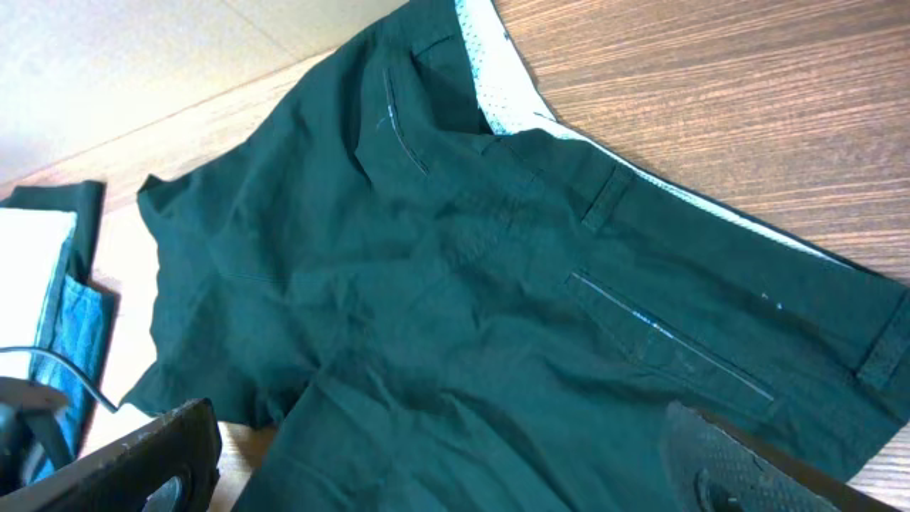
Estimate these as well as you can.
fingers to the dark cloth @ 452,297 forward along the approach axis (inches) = 9.2
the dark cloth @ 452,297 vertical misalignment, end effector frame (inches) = down 4.1
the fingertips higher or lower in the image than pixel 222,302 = lower
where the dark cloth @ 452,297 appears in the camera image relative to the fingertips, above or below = above
